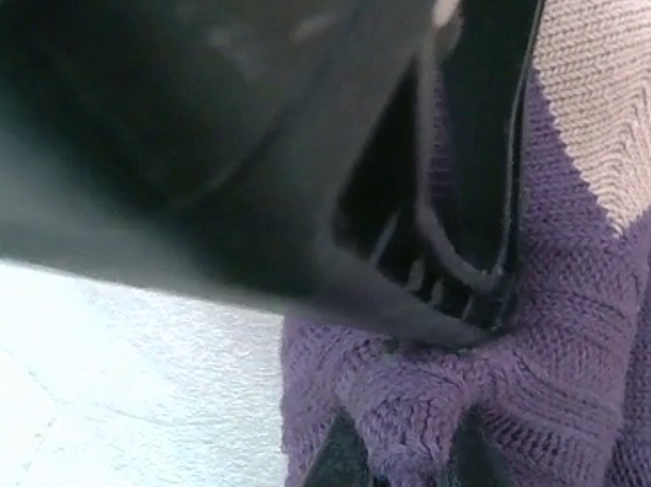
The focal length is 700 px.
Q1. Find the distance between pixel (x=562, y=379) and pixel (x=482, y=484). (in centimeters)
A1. Roughly 2.6 cm in a straight line.

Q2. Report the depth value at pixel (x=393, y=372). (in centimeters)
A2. Around 8.1 cm.

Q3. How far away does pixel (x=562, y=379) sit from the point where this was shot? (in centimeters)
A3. 9.0 cm.

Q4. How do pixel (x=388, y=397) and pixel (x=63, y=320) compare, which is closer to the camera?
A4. It's pixel (x=388, y=397).

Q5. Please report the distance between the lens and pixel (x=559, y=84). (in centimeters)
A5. Somewhere near 10.0 cm.

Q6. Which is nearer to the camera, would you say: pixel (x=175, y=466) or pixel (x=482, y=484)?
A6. Pixel (x=482, y=484), I think.

